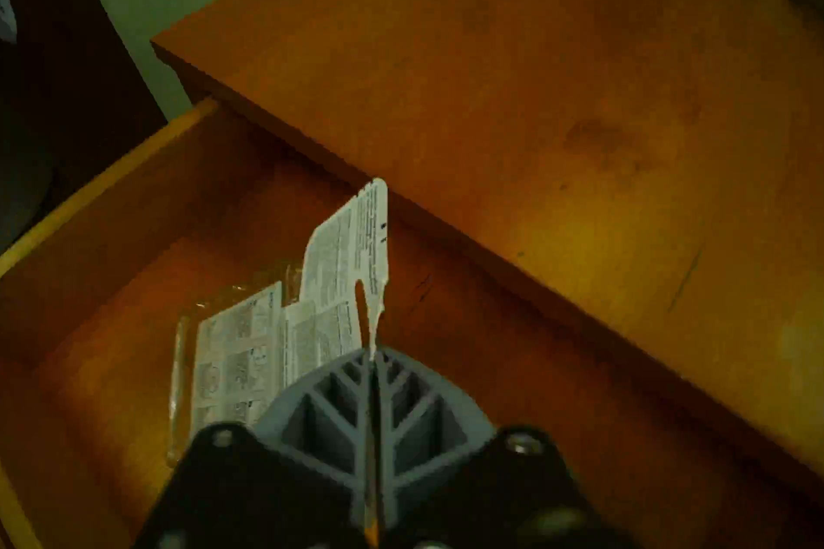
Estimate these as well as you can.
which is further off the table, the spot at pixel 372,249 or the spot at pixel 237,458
The spot at pixel 237,458.
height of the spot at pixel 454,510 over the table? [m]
0.071 metres.
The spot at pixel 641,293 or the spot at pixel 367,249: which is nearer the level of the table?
The spot at pixel 641,293.
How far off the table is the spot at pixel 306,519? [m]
0.073 metres.
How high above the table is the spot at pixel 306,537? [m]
0.075 metres.
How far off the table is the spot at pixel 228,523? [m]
0.075 metres.
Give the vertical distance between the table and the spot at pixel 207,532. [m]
0.076 metres.
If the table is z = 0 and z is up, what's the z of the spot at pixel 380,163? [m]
0.000 metres.
